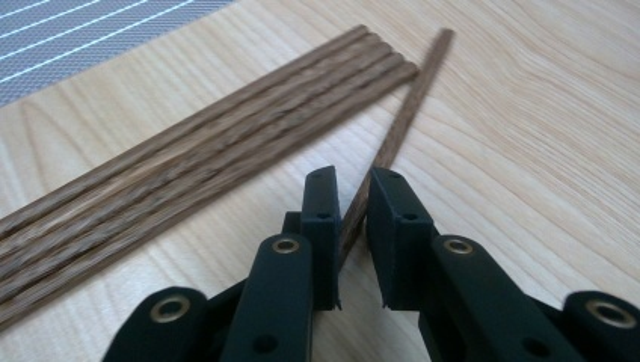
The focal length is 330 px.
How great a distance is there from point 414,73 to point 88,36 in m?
0.14

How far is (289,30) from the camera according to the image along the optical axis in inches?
6.03

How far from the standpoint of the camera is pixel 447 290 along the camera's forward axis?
0.200 feet

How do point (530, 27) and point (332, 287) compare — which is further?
point (530, 27)

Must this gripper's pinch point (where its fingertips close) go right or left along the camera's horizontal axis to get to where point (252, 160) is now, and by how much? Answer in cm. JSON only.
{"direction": "left", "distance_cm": 3.3}

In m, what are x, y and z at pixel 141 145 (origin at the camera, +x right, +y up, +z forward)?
(-0.064, 0.013, 0.117)

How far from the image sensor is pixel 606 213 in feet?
0.39

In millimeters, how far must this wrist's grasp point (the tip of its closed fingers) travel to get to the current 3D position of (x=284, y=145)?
32

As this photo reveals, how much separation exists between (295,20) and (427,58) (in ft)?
0.21

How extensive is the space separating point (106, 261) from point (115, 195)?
0.84 inches

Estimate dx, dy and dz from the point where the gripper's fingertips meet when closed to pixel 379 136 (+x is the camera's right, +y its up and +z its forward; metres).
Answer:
(0.015, 0.026, 0.017)

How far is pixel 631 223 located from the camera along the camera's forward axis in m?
0.12

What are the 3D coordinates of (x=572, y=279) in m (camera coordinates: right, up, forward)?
(0.085, -0.033, 0.108)

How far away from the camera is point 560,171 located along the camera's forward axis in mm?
127

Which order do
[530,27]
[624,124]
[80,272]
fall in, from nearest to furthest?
[80,272], [624,124], [530,27]

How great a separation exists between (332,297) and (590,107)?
14.6cm

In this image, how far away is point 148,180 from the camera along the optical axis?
11.0cm

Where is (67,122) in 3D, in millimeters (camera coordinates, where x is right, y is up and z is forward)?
(-95, 22, 123)

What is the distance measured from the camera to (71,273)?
0.10 m

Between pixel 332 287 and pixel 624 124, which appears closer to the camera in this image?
pixel 332 287

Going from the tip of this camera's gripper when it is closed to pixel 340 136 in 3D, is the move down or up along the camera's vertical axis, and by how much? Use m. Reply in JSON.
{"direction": "up", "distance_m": 0.026}

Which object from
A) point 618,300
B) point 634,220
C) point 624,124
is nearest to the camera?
point 618,300

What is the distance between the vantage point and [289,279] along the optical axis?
0.198 ft

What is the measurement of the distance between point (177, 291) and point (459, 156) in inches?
4.33

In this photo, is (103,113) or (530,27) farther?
(530,27)

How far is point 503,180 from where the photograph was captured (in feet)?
0.41

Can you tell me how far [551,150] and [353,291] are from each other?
0.10 metres
